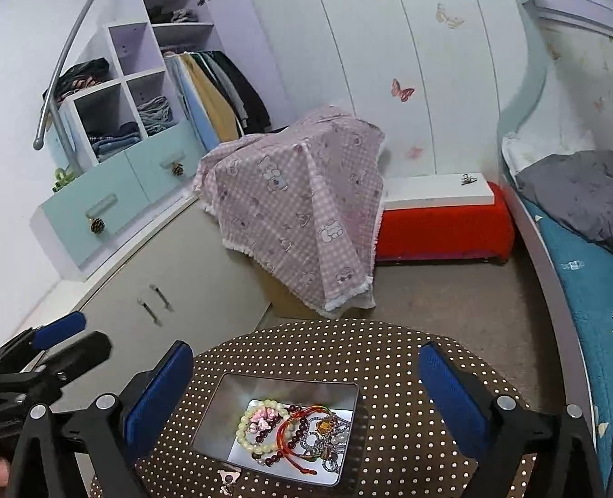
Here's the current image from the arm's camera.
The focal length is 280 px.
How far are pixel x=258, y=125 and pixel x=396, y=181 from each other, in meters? 0.79
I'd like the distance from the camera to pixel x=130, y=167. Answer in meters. 0.83
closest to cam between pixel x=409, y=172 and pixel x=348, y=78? pixel x=348, y=78
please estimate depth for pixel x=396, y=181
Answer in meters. 1.46
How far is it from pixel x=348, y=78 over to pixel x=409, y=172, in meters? 0.61
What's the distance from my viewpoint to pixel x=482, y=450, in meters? 0.05
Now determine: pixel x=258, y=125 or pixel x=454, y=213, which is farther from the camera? pixel x=258, y=125
